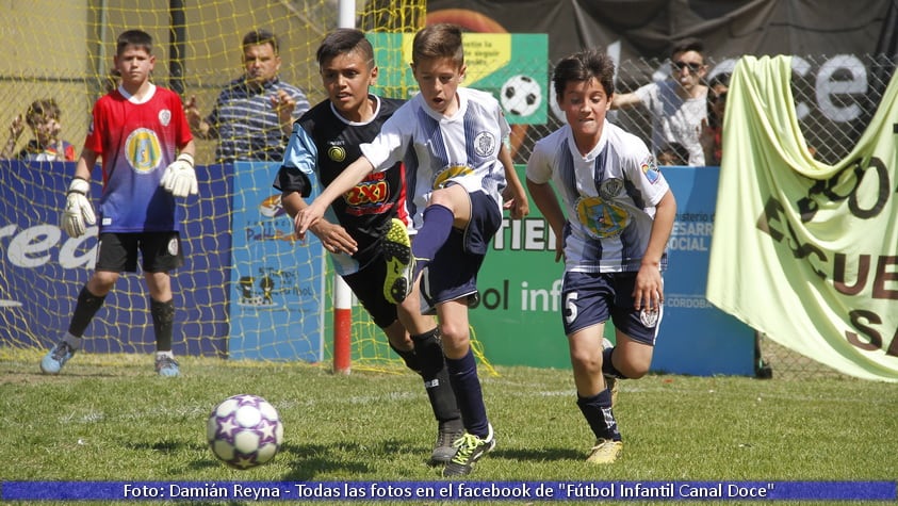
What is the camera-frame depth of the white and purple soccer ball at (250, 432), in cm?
793.7
